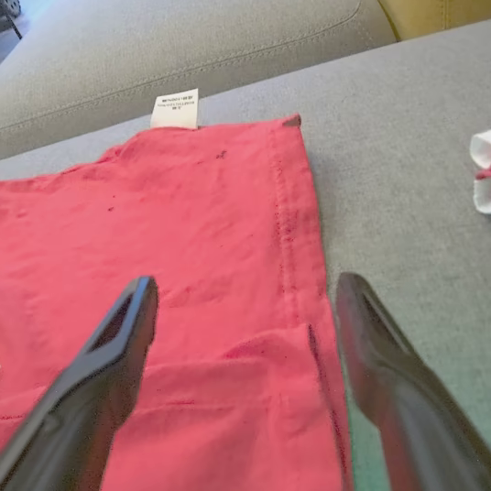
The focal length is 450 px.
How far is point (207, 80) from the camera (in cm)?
48.5
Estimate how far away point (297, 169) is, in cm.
19.7
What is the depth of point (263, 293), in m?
0.165
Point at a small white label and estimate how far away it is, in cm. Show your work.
Pixel: (174, 108)
Endpoints: (153, 108), (198, 109)
Apparent span = √((198 - 153)² + (109 - 108)²) = 45 px
True span ≈ 2.6 cm
Depth = focal length · true span / apparent span = 450 · 2.6 / 45 = 26.0 cm
